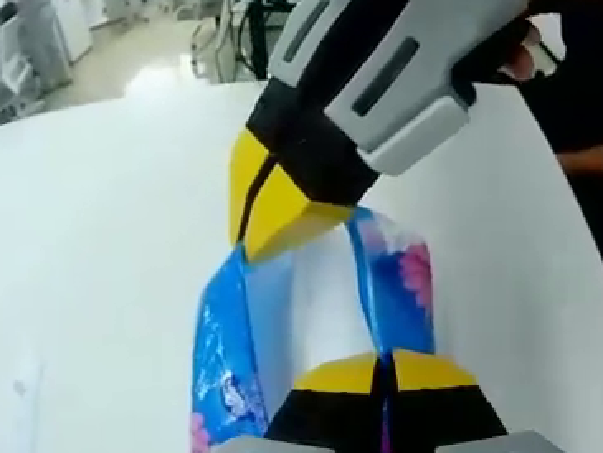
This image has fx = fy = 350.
<question>does the camera sit more than 100 millimetres from pixel <146, 384></question>
<answer>yes</answer>
<question>What's the distance from my viewpoint to pixel <550, 374>? Answer in a sentence.</question>
<answer>That's 204 millimetres.</answer>
<question>In this picture, how far from the camera is pixel <400, 182>? Tell me briefly.</question>
<answer>Roughly 342 millimetres from the viewpoint.</answer>
<question>Of pixel <109, 313> and pixel <443, 321>, which lies nearer to the camera? Answer in a sentence.</question>
<answer>Pixel <443, 321> is nearer the lens.</answer>
<question>Distance of pixel <329, 192> from camera < 200 millimetres?</question>
<answer>yes</answer>
<question>What distance separates pixel <301, 405> from the camera? Tell me briefly.</question>
<answer>Maybe 77 millimetres.</answer>
<question>What's the distance between pixel <443, 321> and pixel <301, 405>? Tell me briefly.</question>
<answer>209 millimetres</answer>
